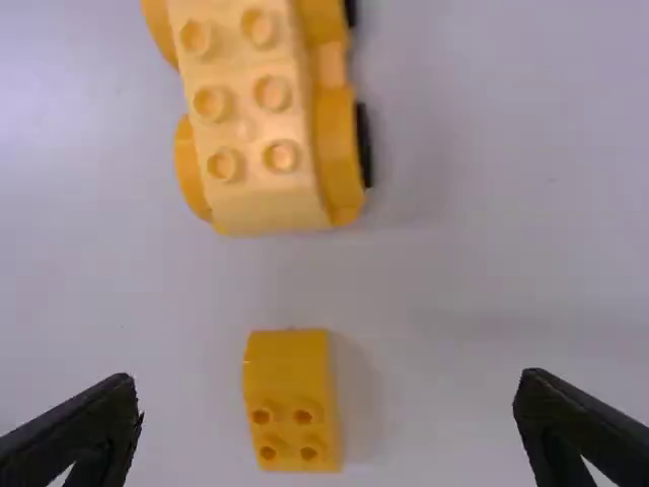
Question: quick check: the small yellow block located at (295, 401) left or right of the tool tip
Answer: I'd say left.

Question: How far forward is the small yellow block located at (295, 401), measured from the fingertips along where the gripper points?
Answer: 3.6 centimeters along the approach axis.

